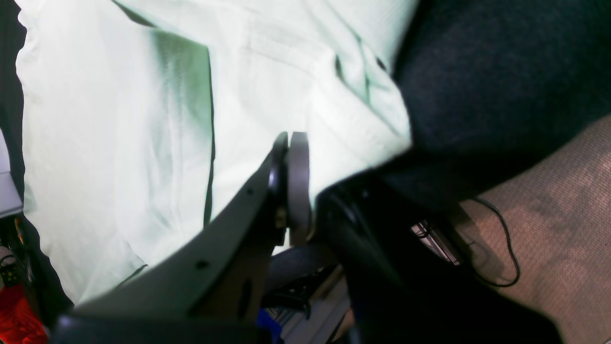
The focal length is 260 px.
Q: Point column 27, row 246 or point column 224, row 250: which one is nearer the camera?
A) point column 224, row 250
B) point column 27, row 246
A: A) point column 224, row 250
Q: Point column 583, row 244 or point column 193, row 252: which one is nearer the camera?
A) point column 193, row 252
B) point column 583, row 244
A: A) point column 193, row 252
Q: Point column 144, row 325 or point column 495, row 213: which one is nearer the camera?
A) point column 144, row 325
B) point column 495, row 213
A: A) point column 144, row 325
